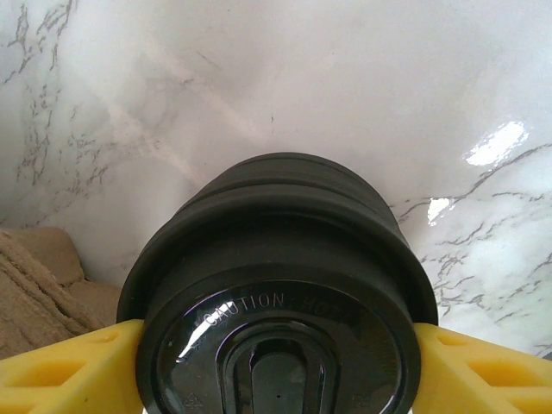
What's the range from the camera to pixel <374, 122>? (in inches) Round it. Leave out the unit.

5

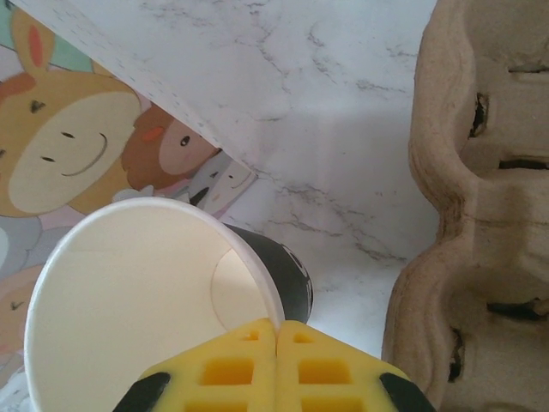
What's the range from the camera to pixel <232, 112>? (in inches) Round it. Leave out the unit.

10

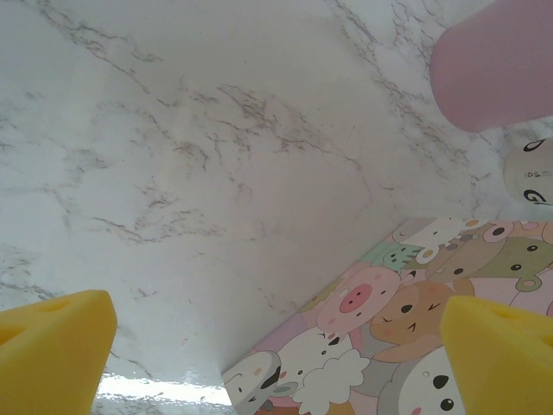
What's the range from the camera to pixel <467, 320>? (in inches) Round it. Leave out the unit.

3

